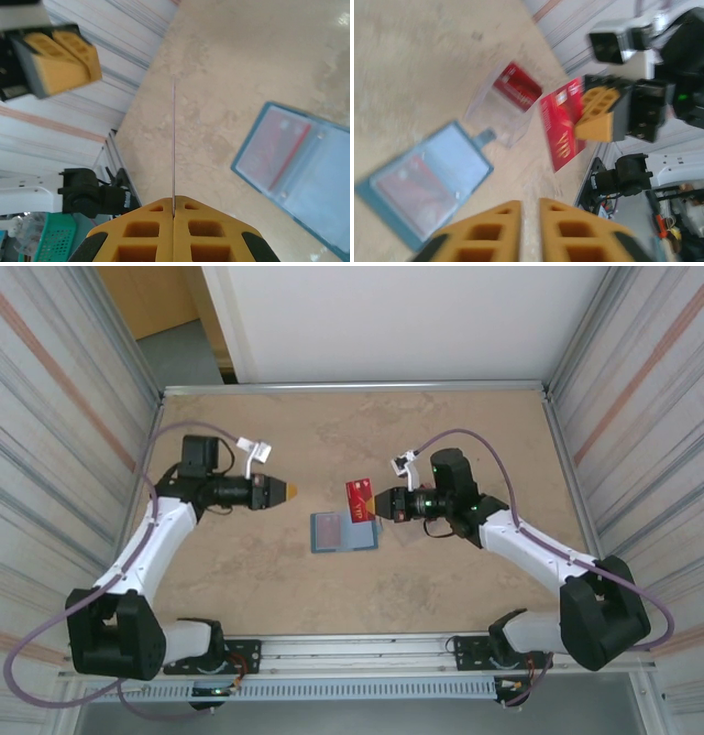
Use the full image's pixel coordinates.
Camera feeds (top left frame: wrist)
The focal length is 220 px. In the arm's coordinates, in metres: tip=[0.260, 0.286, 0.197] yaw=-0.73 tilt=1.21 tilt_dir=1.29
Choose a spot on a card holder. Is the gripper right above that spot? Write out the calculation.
Card holder: pixel (298, 169)
Spot straight below the gripper: (326, 233)
Offset right in the image: about -0.007 m
Offset up in the image: about 0.062 m
Image right, in the arm's axes = (cos(yaw), sin(yaw)) = (cos(-0.73), sin(-0.73)) = (0.745, -0.667)
Image up, in the arm's axes = (-sin(yaw), cos(yaw)) = (0.667, 0.745)
Move = offset right * image right + offset up * image up = -0.007 * (0.745, -0.667) + 0.062 * (0.667, 0.745) = (0.036, 0.051) m
New position = tip + move = (0.260, 0.286) + (0.036, 0.051) = (0.296, 0.337) m
Distance to move = sqrt(0.036^2 + 0.051^2) = 0.062 m
Lined up (within 0.02 m)? 0.062 >= 0.02, so no
